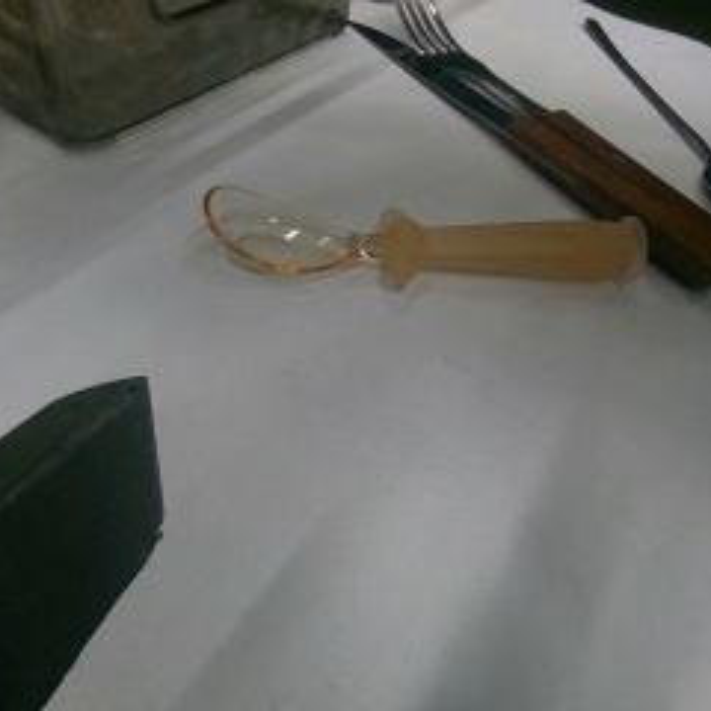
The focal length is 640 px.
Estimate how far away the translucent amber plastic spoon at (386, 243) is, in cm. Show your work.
Real span ≈ 12.8 cm
Endpoints: (212, 230), (640, 264)
Span in pixels = √((640 − 212)² + (264 − 230)²) = 429 px
Depth = focal length × real span / span in pixels = 640 × 12.8 / 429 = 19.1 cm
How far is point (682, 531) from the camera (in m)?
0.15
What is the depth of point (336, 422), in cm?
15.1
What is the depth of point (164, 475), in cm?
13.5
